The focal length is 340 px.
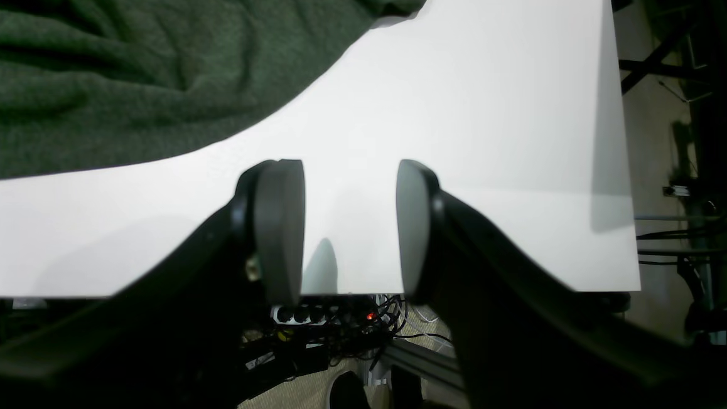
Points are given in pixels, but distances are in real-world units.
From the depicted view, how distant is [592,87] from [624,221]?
0.127m

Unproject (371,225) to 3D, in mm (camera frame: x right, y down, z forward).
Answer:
(4, 11, 187)

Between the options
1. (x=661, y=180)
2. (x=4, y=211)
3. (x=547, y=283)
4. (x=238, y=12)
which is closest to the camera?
(x=547, y=283)

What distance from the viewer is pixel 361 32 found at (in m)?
0.196

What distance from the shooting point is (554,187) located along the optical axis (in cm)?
26.8

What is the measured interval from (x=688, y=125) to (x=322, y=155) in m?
3.245

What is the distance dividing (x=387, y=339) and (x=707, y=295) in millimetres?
2204

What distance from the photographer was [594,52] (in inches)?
13.00

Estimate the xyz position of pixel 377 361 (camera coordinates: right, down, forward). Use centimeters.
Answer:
(3.9, 44.0, 96.4)

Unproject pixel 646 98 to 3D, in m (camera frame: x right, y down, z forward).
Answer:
(1.728, -0.645, 2.074)

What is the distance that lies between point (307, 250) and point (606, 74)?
13.74 inches

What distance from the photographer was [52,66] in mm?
121

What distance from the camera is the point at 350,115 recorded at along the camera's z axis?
18.9 cm

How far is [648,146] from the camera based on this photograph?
2.005 meters

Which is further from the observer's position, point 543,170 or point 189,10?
point 543,170

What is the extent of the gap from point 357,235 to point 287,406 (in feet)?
2.737

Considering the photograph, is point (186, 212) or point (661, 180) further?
point (661, 180)

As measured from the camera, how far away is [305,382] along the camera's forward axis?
876 mm

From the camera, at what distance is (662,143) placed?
211.9 cm

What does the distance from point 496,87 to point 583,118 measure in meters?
0.113

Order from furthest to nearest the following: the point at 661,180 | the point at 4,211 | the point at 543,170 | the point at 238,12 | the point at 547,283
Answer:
the point at 661,180 > the point at 543,170 > the point at 238,12 > the point at 4,211 > the point at 547,283

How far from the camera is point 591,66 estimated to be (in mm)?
323

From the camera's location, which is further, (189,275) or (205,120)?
(205,120)
